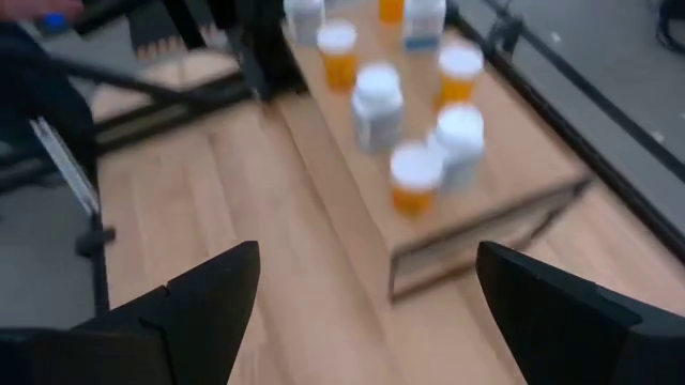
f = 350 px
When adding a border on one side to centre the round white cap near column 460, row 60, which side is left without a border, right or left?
left
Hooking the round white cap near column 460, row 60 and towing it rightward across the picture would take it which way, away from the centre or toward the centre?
away from the centre
